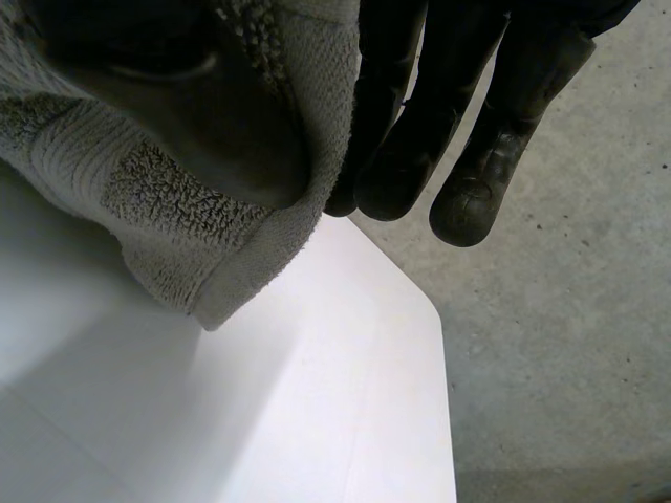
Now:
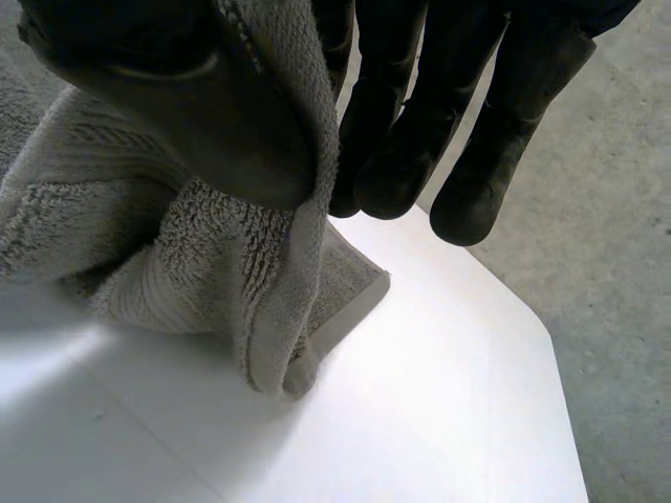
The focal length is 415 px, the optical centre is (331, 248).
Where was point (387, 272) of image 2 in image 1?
hidden
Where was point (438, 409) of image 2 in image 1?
[316, 371]
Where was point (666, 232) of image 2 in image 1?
[537, 226]
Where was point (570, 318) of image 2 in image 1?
[459, 303]
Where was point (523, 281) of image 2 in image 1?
[419, 268]
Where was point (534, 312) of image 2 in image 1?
[428, 298]
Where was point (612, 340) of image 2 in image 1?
[494, 323]
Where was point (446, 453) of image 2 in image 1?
[317, 409]
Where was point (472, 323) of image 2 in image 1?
[363, 301]
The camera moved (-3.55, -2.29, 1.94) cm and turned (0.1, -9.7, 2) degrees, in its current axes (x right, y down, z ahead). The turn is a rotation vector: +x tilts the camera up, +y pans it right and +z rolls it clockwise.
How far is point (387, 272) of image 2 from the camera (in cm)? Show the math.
Same point in image 1: hidden, so can't triangulate
Depth by eye ≈ 42.4 cm
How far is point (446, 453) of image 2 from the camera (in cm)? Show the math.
Same point in image 1: (317, 409)
Lens distortion: small
Corrected for the turn = (317, 409) rotated by (-0.1, 9.7, -2) degrees = (393, 411)
Shift in x = 393 − 446 = -53 px
Pixels from centre = 393 − 331 = 62 px
Depth = (focal length × move right − pixels from centre × move ahead) ÷ shift = (415 × (-3.55) − 62 × 1.94) ÷ (-53) = (-1473.25 − 120.28) ÷ (-53) = -1593.53 ÷ (-53) = 30.1 cm
